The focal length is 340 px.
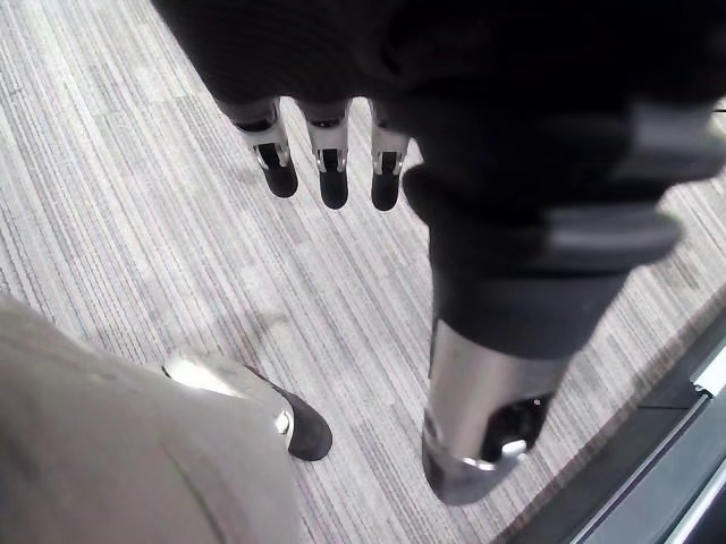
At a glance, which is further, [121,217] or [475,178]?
[121,217]

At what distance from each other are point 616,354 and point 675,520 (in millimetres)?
300

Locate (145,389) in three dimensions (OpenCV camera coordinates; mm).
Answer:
(-92, 43, 139)

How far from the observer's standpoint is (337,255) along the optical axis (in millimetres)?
623

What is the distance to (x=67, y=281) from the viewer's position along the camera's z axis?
0.50 meters

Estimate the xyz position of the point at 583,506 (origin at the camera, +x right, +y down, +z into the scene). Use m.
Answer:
(0.312, 0.335, 0.516)

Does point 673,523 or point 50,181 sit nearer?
point 673,523

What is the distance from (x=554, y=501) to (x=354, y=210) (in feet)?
1.99

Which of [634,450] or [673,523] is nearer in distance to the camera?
[673,523]

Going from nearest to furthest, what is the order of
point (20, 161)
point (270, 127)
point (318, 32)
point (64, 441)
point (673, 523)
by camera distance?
1. point (318, 32)
2. point (64, 441)
3. point (270, 127)
4. point (673, 523)
5. point (20, 161)

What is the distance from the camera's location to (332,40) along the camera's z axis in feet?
0.20

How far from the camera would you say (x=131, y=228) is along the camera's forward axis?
0.55m

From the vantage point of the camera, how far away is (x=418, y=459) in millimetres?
544

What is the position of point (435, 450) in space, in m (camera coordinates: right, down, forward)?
(0.020, 0.054, 0.111)

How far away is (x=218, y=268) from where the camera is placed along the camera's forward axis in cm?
56.1

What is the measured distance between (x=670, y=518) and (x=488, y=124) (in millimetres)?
701

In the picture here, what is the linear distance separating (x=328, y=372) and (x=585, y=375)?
1.636ft

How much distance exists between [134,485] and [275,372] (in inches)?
17.26

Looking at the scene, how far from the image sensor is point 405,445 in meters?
0.55

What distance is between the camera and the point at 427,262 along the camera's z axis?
0.67 metres

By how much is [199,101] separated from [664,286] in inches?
42.29

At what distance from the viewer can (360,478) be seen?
51.4 centimetres

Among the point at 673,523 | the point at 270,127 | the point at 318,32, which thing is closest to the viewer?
the point at 318,32
